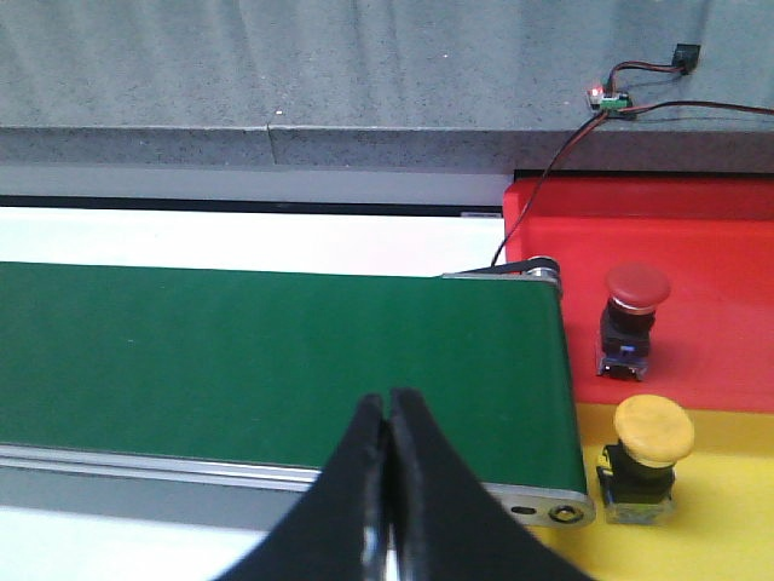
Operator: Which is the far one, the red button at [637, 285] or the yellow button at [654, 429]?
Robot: The red button is deeper.
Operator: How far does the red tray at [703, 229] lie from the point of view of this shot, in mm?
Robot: Around 531 millimeters.
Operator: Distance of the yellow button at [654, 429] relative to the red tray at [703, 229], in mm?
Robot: Close to 303 millimeters.
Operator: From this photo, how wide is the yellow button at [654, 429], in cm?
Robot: 3.6 centimeters
